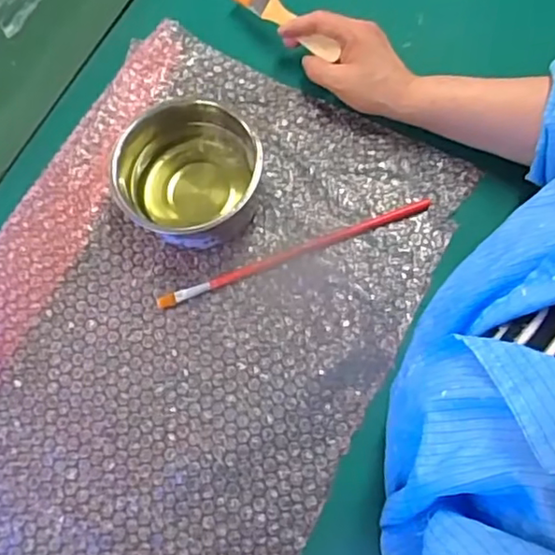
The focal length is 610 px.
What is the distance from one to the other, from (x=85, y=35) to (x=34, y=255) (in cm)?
25.0

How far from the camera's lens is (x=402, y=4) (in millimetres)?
608

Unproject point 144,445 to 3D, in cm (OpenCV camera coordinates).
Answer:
(-10.7, 13.5, 50.2)

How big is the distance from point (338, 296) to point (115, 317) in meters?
0.19

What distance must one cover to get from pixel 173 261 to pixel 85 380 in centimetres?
12.4

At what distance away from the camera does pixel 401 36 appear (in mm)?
600

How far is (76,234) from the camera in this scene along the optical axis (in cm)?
55.0

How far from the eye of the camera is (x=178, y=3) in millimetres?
619

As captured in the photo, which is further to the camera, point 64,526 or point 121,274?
point 121,274

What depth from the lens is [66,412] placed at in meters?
0.51

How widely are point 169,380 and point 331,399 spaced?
135 mm

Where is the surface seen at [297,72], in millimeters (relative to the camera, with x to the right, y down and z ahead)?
(20, -199, 589)

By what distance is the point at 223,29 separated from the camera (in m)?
0.61

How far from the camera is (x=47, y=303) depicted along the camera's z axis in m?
0.54

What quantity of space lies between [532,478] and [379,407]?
27.4cm

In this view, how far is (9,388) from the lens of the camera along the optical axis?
521mm

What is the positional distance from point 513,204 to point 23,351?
17.31 inches

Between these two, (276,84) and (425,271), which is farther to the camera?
(276,84)

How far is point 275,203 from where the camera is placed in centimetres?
55.2

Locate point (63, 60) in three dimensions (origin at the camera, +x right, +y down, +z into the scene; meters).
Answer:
(-0.219, -0.222, 0.624)
